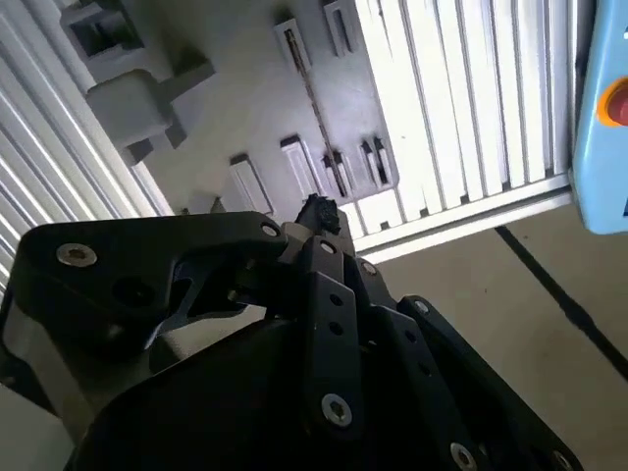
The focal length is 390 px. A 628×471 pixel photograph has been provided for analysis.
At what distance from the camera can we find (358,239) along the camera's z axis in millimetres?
388

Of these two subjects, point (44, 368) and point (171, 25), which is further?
point (171, 25)

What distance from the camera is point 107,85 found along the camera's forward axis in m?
0.175

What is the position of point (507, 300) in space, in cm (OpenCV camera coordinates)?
(75.5, 25.6, 149.5)

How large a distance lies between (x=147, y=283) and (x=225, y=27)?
0.886 feet

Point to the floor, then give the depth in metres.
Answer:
(511,295), 1.484 metres

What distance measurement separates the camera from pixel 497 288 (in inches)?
57.48

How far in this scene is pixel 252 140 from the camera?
327 mm

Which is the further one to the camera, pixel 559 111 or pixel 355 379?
pixel 559 111

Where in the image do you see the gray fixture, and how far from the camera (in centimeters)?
(131, 108), 18.0 centimeters

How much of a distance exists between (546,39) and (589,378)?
185.9cm

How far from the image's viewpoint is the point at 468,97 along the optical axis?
321 millimetres

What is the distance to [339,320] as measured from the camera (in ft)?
0.279

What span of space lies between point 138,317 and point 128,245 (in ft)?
0.064

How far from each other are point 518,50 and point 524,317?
149.3 cm

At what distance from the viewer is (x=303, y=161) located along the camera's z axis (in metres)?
0.330

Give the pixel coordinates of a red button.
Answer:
[618, 103]

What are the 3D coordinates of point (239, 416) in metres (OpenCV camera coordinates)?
(-0.012, 0.029, 0.062)

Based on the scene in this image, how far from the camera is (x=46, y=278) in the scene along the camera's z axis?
2.51 inches

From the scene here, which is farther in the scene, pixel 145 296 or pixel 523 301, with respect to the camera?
pixel 523 301
